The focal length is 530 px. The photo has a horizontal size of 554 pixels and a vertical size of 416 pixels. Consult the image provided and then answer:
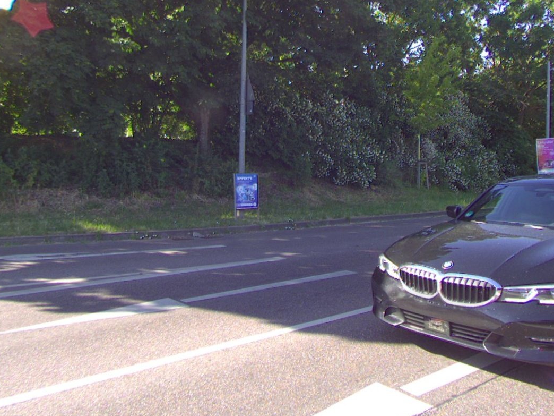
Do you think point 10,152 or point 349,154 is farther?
point 349,154

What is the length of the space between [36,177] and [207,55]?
5813 millimetres

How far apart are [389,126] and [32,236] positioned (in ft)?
60.4

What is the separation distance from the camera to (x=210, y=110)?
54.1 feet

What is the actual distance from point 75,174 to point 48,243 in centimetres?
509

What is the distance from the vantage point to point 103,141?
13269 millimetres

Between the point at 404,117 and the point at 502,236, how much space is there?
750 inches

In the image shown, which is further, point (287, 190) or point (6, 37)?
point (287, 190)

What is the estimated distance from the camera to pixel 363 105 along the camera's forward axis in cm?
2419

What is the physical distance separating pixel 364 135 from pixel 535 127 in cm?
1824

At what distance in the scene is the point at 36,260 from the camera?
8275mm

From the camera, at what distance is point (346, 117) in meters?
21.1

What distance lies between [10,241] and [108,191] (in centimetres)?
437

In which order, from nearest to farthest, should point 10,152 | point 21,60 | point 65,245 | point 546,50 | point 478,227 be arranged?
point 478,227 < point 65,245 < point 21,60 < point 10,152 < point 546,50

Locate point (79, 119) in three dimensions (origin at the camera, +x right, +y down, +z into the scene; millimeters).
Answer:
(-4953, -2133, 12868)

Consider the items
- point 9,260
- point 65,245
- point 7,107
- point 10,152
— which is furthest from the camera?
point 7,107

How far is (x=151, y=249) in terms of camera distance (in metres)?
9.47

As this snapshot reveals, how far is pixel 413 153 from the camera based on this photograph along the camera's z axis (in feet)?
81.4

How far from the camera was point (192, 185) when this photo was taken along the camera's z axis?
15803 mm

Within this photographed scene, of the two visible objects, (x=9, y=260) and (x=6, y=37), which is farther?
(x=6, y=37)

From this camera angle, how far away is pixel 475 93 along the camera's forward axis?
1207 inches

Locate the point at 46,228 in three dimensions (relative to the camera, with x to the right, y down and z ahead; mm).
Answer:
(-4738, 395, 10661)

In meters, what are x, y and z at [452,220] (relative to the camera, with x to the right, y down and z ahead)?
(1.77, 0.11, 5.43)
